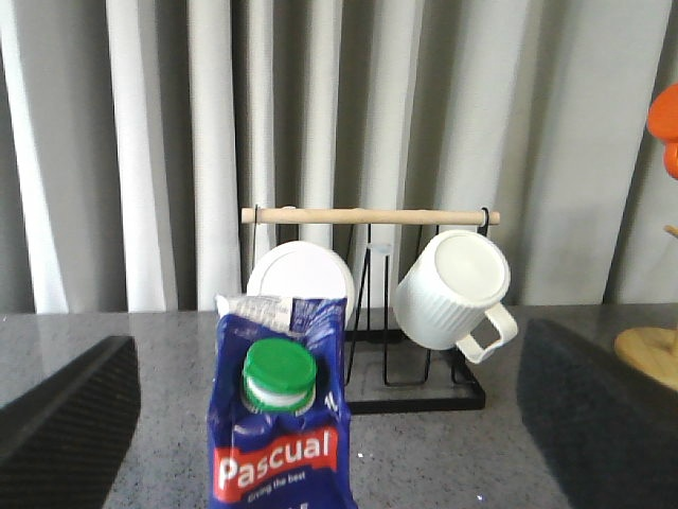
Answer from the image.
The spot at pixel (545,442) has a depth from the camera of 9.0 centimetres.
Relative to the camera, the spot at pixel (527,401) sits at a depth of 9.6 centimetres.
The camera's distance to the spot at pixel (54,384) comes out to 7.7 centimetres.
